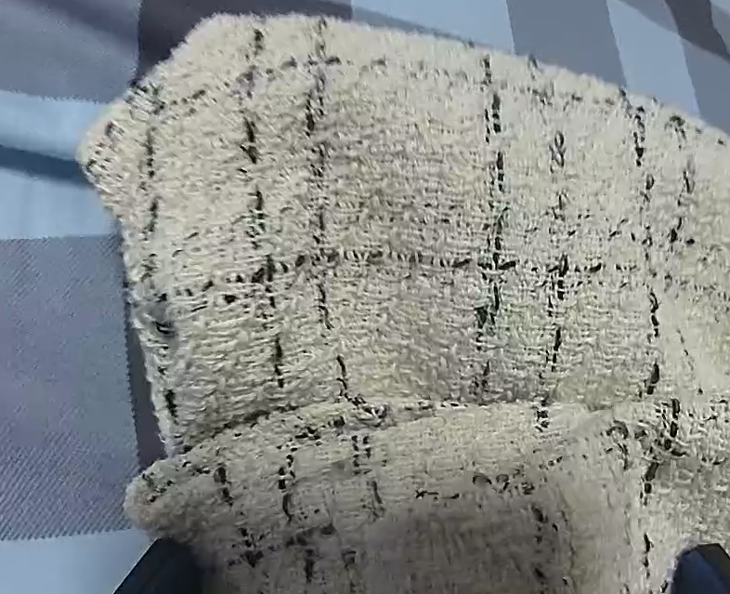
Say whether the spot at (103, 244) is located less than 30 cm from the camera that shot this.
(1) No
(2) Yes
2
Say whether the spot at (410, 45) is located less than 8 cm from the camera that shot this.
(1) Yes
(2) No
2
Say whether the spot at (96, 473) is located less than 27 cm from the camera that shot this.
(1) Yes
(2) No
1
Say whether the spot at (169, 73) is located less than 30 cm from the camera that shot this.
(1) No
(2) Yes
2
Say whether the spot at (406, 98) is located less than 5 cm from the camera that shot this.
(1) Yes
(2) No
2
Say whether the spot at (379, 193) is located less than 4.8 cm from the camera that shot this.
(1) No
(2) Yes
1
